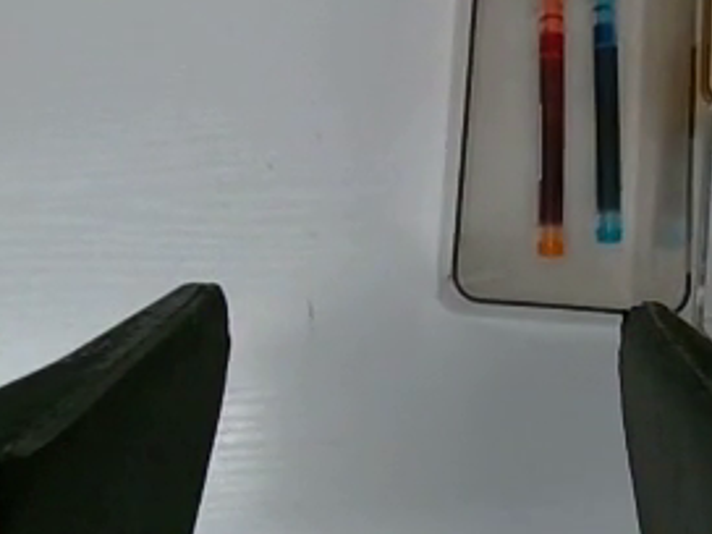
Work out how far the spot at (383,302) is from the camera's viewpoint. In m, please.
About 0.382m
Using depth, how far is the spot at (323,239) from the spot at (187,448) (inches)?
About 9.9in
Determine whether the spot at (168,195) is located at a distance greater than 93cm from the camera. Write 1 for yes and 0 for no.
0
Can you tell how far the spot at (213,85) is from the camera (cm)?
About 39.0cm
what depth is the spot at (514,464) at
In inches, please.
About 14.8in
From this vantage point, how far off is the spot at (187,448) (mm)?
About 136mm
